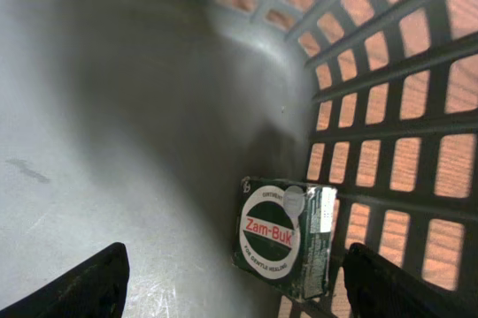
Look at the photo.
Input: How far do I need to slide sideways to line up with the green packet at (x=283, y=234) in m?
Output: right: 0.030
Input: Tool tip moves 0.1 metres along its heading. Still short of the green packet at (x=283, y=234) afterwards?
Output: No.
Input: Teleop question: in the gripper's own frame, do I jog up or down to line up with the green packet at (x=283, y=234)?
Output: down
